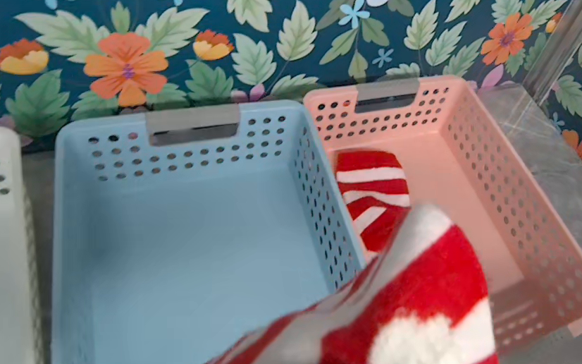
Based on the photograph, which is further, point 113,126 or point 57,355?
point 113,126

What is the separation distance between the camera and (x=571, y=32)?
0.626m

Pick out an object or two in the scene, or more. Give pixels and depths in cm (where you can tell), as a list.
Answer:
- blue basket (192, 266): 45.8 cm
- red-white striped Santa sock (420, 294)

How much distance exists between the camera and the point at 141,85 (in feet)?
1.690

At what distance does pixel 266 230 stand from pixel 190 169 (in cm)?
9.4

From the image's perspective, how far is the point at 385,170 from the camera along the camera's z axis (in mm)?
527

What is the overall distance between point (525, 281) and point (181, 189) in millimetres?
365

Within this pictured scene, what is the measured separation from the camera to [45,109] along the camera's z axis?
1.658 ft

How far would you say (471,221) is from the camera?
518 mm

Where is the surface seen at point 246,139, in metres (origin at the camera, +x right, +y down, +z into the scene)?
(-0.039, -0.041, 0.491)

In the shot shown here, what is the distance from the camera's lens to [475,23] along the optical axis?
0.583 metres

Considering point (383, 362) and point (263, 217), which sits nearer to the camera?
point (383, 362)

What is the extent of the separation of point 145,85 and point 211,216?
0.143 metres

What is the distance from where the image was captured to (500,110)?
0.647 metres

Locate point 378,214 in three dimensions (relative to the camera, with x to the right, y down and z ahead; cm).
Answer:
(9.2, 3.1, 48.6)

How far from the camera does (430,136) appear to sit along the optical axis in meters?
0.588

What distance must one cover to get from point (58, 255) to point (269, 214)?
0.603ft
